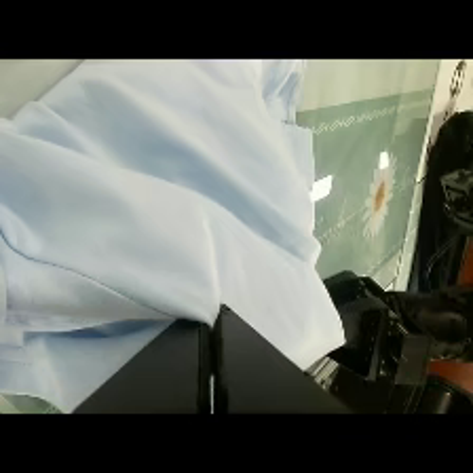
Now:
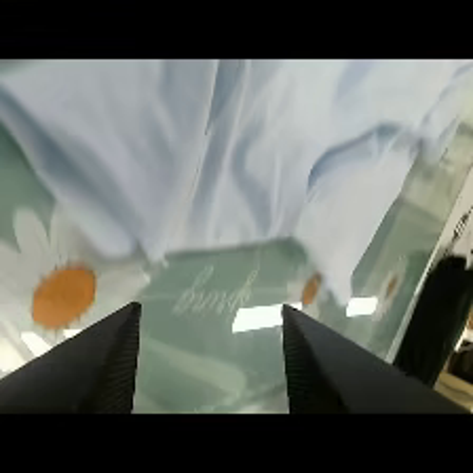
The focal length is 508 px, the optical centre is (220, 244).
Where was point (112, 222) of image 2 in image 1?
out of view
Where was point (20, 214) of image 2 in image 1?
out of view
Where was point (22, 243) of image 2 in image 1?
out of view
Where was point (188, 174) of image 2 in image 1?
out of view
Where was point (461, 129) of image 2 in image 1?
out of view
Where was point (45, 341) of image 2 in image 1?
out of view
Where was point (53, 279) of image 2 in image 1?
out of view
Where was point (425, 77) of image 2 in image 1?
out of view
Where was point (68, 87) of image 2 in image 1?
out of view
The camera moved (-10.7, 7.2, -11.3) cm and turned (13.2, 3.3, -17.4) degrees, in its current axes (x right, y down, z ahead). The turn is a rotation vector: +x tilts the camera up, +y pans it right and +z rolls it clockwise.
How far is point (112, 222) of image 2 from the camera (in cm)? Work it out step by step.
Same point in image 1: out of view, so can't triangulate
Depth: about 27.3 cm
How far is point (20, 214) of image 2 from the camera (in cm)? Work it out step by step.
Same point in image 1: out of view, so can't triangulate
Depth: about 22.8 cm
